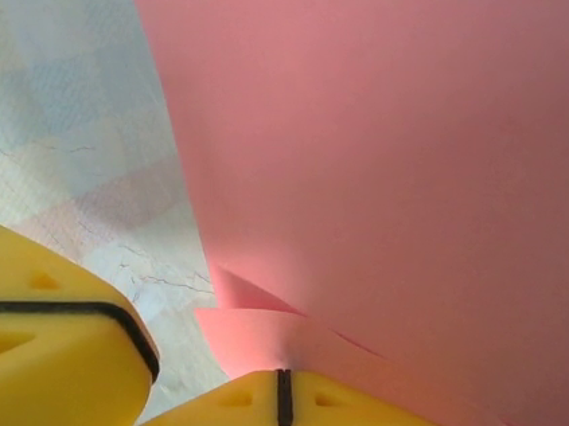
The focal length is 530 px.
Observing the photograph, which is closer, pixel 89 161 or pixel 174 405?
pixel 89 161

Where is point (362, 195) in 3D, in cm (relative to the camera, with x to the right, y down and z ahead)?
(0.9, -0.2, 6.2)

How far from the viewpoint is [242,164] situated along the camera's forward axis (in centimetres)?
7.8

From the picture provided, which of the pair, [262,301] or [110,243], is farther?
[110,243]

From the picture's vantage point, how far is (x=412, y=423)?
0.235 ft

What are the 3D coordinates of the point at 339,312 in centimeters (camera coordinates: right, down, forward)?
(0.8, 1.4, 7.6)

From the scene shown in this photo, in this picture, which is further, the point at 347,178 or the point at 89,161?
the point at 89,161

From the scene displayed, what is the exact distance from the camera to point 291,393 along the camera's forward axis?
0.081 metres

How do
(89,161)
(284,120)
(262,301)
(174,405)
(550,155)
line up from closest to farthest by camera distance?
1. (550,155)
2. (284,120)
3. (262,301)
4. (89,161)
5. (174,405)

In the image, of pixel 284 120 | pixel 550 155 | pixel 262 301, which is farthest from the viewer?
pixel 262 301

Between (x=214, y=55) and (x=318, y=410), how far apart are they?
2.03 inches

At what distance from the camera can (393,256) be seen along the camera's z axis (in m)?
0.063

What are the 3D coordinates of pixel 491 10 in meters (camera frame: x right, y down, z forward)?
(0.017, -0.017, 0.043)

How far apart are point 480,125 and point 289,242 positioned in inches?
1.43

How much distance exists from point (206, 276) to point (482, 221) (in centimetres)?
6.3

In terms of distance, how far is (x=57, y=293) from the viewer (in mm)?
74

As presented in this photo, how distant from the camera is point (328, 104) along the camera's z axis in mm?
60

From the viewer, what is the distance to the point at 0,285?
0.075m

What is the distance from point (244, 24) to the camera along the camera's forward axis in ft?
0.213

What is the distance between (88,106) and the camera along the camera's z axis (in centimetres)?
10.9

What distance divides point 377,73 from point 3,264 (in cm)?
6.3

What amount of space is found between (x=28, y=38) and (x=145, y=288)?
6.4cm

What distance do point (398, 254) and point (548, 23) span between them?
0.030 meters
